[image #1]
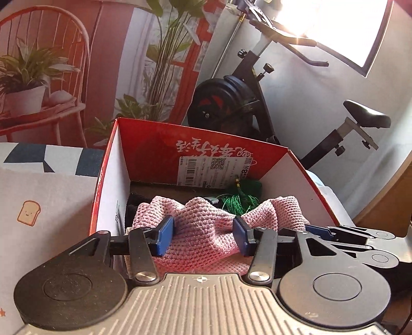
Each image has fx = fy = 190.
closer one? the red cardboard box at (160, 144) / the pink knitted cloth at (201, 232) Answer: The pink knitted cloth.
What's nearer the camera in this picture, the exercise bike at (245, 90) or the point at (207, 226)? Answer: The point at (207, 226).
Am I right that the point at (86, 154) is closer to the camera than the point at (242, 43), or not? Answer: Yep.
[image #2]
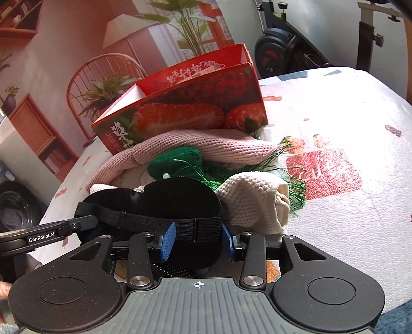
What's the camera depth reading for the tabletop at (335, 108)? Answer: Approx. 27.4 cm.
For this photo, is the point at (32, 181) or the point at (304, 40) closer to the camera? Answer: The point at (304, 40).
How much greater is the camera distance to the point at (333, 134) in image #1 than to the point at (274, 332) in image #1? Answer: Approx. 67.5 cm.
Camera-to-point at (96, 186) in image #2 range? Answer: Approx. 26.7 cm.
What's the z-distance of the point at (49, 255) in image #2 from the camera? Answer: Approx. 32.0 cm.
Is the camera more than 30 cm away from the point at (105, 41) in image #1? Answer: Yep.
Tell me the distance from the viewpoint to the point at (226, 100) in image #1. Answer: Approx. 103.7 cm.
